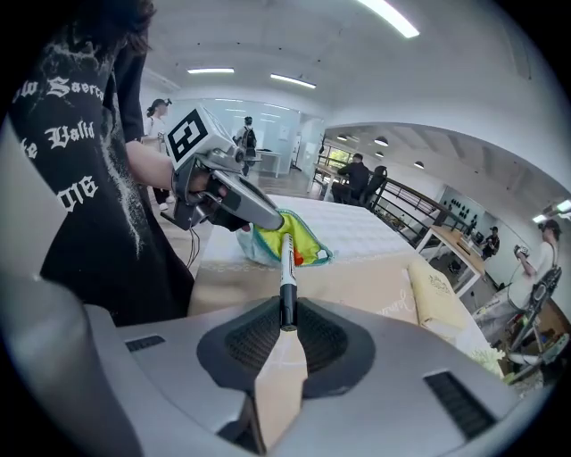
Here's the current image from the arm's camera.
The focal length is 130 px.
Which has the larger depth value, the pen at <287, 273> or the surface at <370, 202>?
The surface at <370, 202>

